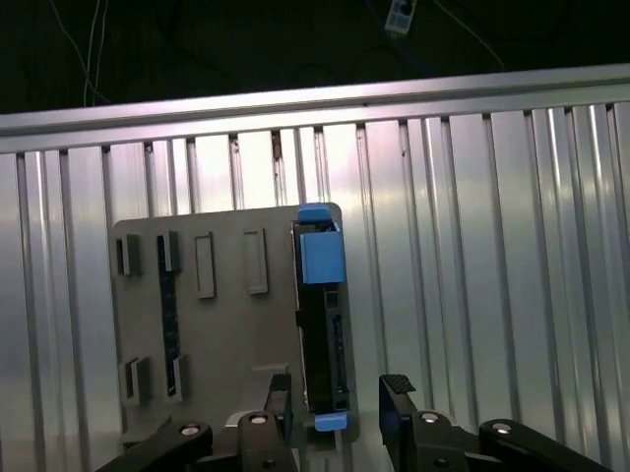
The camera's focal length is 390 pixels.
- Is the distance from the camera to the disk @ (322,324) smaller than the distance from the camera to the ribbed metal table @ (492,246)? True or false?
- true
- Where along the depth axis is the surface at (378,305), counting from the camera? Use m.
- 0.364 m
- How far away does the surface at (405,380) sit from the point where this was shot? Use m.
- 0.149 m
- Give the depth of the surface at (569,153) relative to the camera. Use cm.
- 37.0 cm
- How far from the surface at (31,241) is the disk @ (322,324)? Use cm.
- 31.1 cm
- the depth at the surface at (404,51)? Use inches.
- 47.9 in
